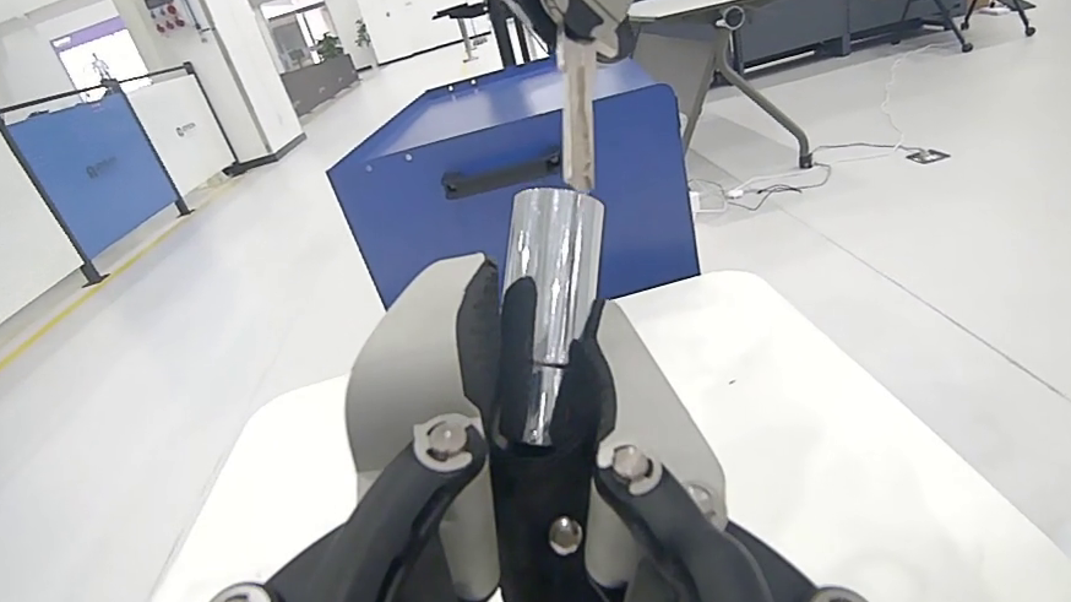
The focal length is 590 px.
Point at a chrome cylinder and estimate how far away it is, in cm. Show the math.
Position in the image: (555, 233)
Opposite edges: (537, 446), (558, 189)
Apparent size = sqrt((558 - 537)^2 + (446 - 189)^2) = 258 px
Physical size ≈ 5.0 cm
Depth = focal length * physical size / apparent size = 590 * 5.0 / 258 = 11.4 cm
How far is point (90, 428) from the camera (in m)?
2.059
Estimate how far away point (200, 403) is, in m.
2.015
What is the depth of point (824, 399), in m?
0.461
